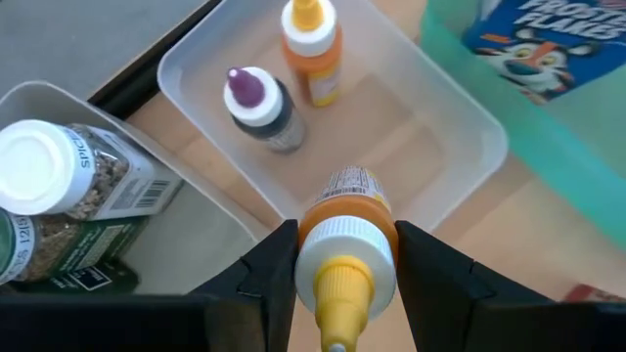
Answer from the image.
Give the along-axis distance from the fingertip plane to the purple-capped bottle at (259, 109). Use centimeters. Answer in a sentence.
Ignoring sideways offset, the purple-capped bottle at (259, 109) is ahead of the fingertips along the gripper's axis by 6.0 cm.

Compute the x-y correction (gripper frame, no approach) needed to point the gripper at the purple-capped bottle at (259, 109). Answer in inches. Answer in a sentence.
In gripper coordinates, pointing the fingers straight at the purple-capped bottle at (259, 109) calls for a shift of 1.5 in left and 1.4 in up.

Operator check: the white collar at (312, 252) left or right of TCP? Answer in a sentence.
Horizontally, the white collar at (312, 252) is offset from the gripper to the left.

